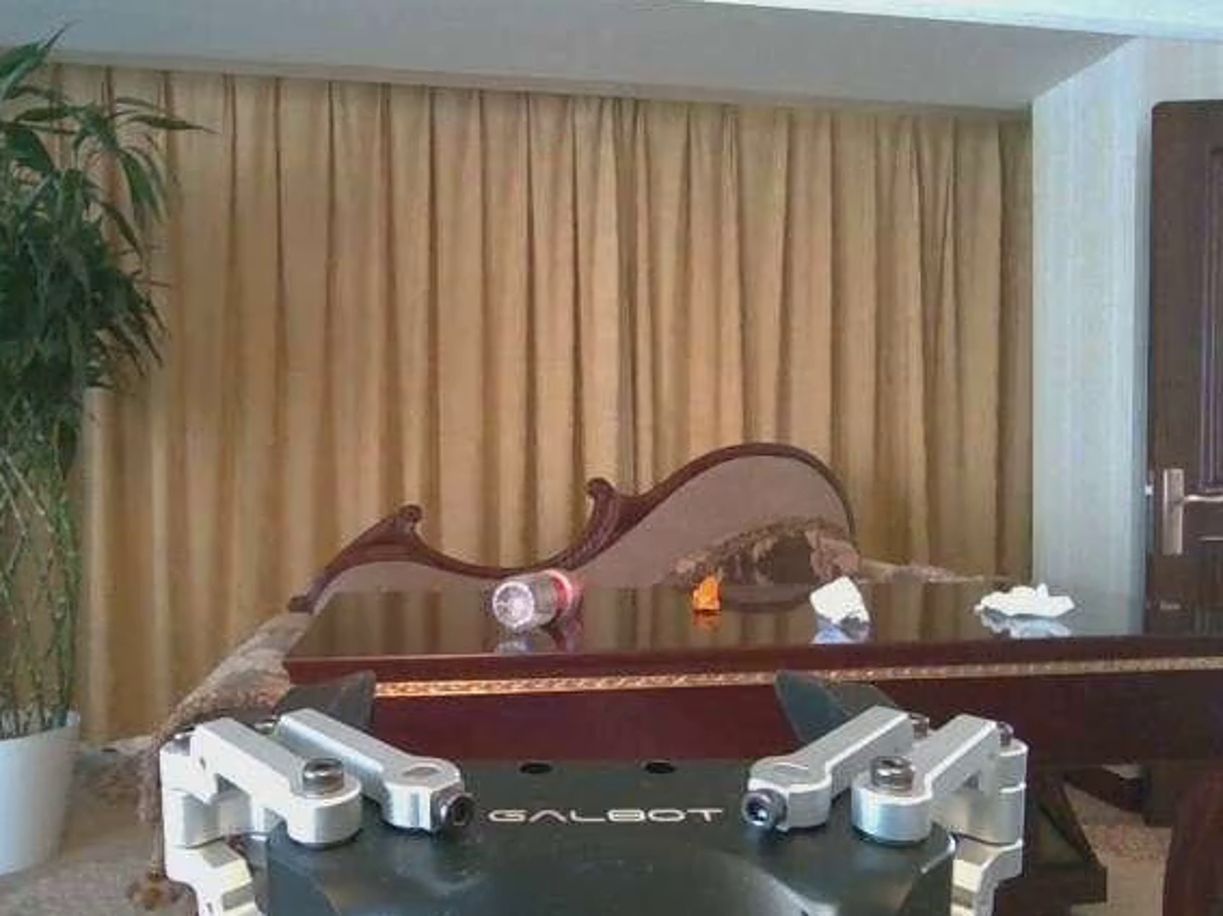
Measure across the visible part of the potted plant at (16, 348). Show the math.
Physical span ~ 200.4 cm
Opposite edges: (16, 48), (16, 869)
Span in pixels = 869 - 48 = 821 px
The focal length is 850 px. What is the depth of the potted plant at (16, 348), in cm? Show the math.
Depth = focal length * physical span / span in pixels = 850 * 200.4 / 821 = 207.5 cm
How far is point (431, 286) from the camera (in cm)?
299.0
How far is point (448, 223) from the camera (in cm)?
298.8
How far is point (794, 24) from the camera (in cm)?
239.7
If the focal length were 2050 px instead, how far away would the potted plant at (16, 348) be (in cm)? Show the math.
Depth = focal length * physical span / span in pixels = 2050 * 200.4 / 821 = 500.4 cm
